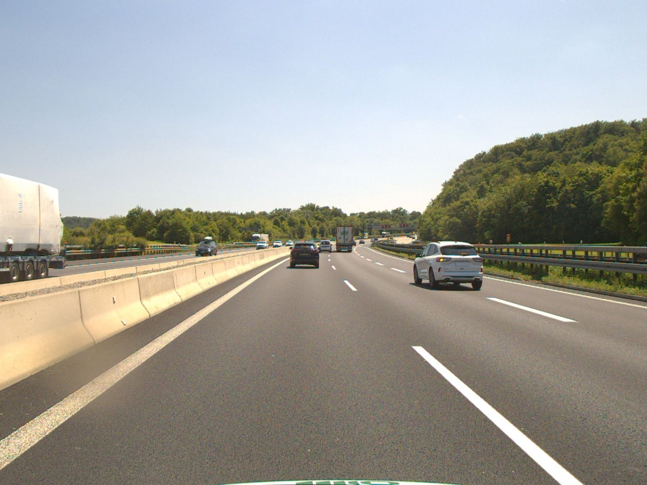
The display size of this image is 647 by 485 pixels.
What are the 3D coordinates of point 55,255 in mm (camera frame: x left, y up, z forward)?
(12078, -570, 29234)

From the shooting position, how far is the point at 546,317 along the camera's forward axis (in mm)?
14113

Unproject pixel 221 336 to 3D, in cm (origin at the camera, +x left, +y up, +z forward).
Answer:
(166, -145, 1055)

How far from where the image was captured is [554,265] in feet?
108

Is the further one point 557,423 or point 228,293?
point 228,293

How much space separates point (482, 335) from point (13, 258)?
2022cm

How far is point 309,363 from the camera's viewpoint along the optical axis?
832 cm

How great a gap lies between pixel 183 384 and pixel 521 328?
736 centimetres

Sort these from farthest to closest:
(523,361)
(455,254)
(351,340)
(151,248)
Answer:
1. (151,248)
2. (455,254)
3. (351,340)
4. (523,361)

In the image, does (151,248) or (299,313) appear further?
(151,248)

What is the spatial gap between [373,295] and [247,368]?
11.9 m

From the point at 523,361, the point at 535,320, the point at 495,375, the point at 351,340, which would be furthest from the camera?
the point at 535,320

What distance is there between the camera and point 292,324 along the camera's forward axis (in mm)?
12285

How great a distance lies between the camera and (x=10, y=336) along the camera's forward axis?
7178mm

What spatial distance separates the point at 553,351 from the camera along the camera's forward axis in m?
9.60

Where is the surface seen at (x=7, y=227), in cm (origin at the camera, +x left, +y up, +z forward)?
(1182, 53, 2423)

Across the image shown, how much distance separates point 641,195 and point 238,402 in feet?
215

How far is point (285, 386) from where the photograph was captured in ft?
22.8

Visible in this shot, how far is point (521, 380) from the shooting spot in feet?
24.8

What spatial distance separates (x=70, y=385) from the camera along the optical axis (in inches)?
271

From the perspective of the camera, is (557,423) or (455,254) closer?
(557,423)

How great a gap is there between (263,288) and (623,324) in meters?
11.9

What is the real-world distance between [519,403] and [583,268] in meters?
23.6
